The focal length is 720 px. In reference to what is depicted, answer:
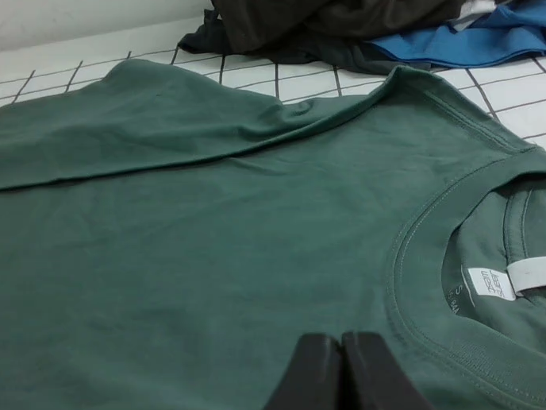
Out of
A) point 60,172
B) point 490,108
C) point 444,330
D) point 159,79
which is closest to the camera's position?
point 444,330

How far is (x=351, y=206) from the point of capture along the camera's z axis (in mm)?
414

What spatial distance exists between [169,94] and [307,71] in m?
0.113

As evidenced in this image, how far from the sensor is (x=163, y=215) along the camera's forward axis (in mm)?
450

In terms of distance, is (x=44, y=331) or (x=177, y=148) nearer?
(x=44, y=331)

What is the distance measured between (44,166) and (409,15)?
0.975ft

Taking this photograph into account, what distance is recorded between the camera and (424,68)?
539mm

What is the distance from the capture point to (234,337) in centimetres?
34.3

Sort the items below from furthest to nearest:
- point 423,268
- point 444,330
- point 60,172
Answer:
point 60,172 → point 423,268 → point 444,330

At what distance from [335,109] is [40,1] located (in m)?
0.443

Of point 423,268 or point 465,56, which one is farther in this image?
point 465,56

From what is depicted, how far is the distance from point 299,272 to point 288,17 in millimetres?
289

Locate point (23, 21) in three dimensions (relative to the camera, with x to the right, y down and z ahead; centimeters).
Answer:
(-27.4, -20.2, 81.3)

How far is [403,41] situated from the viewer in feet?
1.851

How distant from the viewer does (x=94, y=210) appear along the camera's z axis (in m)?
0.472

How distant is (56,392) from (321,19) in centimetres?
36.6

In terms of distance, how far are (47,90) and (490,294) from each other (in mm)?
491

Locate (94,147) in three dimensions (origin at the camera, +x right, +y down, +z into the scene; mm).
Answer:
(-127, -41, 524)

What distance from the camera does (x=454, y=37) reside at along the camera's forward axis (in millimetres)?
552

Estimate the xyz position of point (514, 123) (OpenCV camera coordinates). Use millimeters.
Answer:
(153, -52, 448)

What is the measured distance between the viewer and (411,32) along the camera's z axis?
56.9 cm

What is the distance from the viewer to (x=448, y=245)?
0.361 meters

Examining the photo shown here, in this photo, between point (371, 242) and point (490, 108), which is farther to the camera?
point (490, 108)
